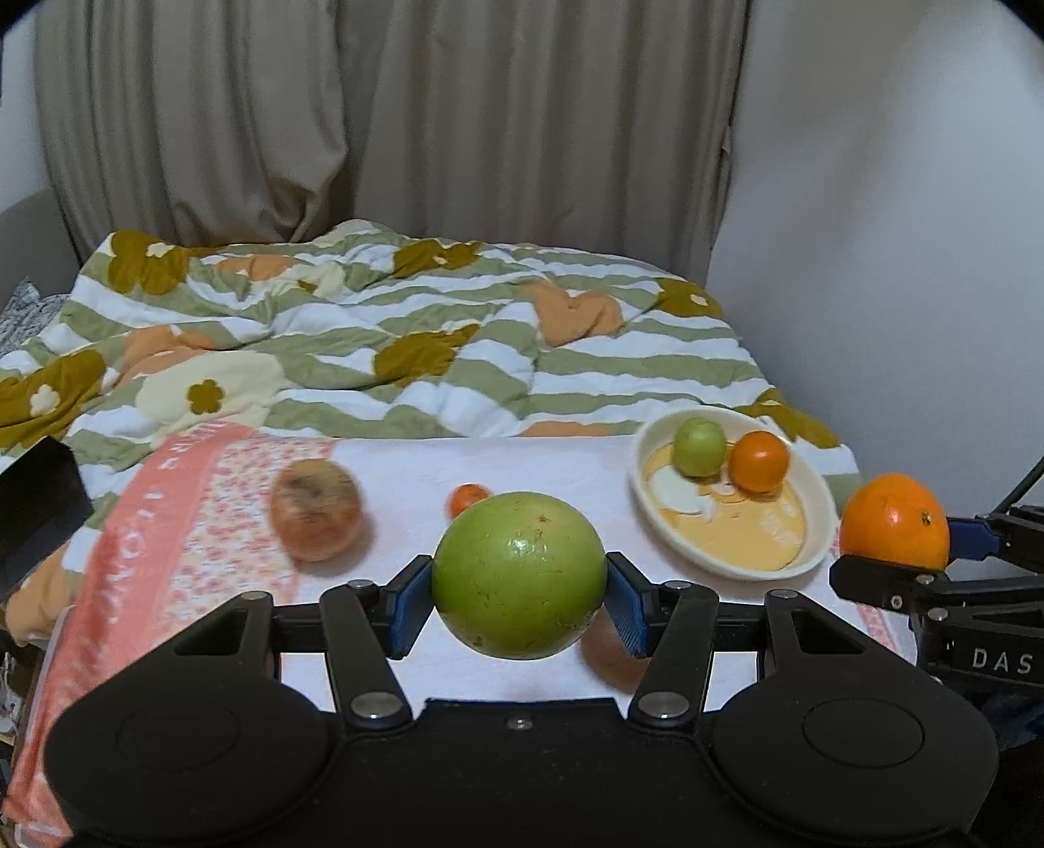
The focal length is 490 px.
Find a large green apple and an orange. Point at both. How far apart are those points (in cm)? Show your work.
Large green apple: at (518, 575), depth ≈ 12.1 cm
Orange: at (894, 522), depth ≈ 14.2 cm
Offset in the image plane ≈ 14.0 cm
Depth offset = 14.2 − 12.1 = 2.1 cm
Total distance = √(offset in the image plane² + depth offset²) = √(14.0² + 2.1²) = 14.2 cm
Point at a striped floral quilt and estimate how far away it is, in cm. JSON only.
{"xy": [391, 340], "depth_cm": 86.6}
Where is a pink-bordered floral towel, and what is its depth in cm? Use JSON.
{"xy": [163, 522], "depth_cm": 32.6}
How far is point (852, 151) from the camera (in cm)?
69.6
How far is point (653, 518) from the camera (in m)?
0.355
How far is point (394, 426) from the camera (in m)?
0.655
